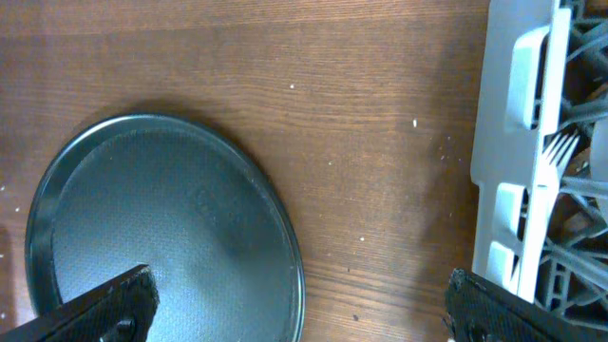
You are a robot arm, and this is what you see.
**Sideways adjustment for the white fork at pixel column 545, row 199?**
Right 5.2 inches

**how far ahead along the gripper direction is the white fork at pixel column 545, row 199**
2.9 inches

